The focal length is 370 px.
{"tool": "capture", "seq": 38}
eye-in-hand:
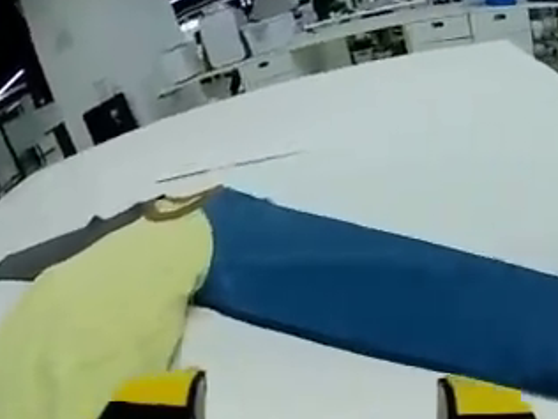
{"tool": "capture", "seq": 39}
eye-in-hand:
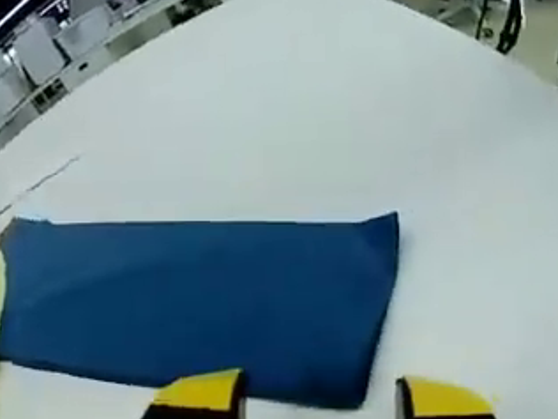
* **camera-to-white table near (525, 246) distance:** 13.5 centimeters
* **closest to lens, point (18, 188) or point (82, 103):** point (18, 188)
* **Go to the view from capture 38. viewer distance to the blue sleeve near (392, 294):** 24.6 centimeters
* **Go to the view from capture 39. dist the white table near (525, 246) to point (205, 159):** 24.0 centimeters
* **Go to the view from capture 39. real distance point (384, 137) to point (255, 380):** 16.2 centimeters
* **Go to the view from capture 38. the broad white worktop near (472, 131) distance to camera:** 41.9 centimeters
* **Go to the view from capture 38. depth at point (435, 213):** 30.9 centimeters
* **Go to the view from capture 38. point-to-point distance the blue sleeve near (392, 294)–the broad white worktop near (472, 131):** 28.6 centimeters
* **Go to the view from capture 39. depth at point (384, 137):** 22.6 centimeters
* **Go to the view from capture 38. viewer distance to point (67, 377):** 27.7 centimeters
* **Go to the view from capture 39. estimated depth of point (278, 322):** 16.3 centimeters
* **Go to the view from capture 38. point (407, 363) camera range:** 19.7 centimeters
